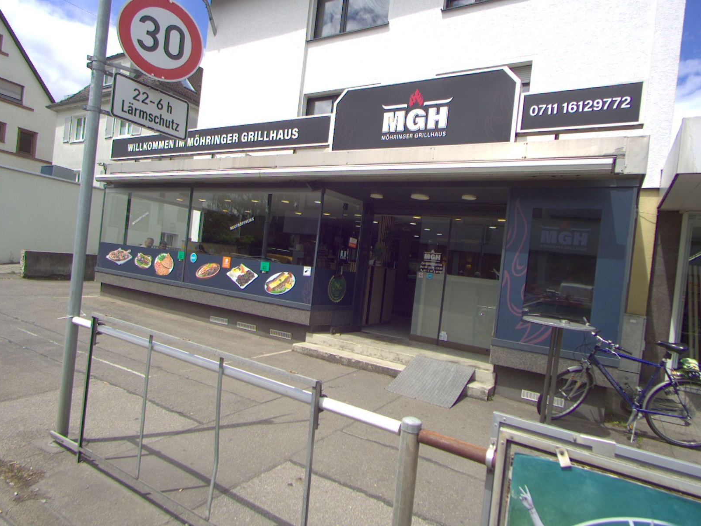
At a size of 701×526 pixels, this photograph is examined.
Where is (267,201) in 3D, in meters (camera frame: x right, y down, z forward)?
(-1.85, -1.31, 9.63)

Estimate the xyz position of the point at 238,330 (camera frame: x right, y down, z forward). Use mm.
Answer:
(-2097, 1217, 8012)

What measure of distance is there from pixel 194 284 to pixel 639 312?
8035 millimetres

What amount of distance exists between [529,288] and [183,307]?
21.9ft

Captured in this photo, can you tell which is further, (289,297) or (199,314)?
(199,314)

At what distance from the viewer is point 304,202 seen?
362 inches

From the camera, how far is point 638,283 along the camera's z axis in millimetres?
7152

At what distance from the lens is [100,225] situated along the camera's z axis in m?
16.6

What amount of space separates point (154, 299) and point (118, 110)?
7044 mm

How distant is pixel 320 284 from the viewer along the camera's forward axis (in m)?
7.23

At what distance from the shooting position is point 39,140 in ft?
91.4

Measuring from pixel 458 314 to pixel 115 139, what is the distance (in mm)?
19765

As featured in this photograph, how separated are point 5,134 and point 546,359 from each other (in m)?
32.7

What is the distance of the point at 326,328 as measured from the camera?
748 cm

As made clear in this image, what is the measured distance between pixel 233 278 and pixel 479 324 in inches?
176

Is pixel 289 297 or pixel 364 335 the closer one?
pixel 289 297

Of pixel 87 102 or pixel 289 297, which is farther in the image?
pixel 289 297

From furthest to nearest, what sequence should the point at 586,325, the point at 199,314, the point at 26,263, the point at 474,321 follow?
the point at 26,263
the point at 199,314
the point at 474,321
the point at 586,325

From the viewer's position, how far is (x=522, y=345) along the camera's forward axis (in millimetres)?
5393

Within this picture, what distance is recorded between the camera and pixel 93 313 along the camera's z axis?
8236 millimetres

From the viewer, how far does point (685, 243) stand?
718 cm

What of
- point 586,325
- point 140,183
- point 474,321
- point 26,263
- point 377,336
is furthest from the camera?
point 26,263

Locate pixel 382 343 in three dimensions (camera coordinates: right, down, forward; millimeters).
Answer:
(521, 1262, 7028)
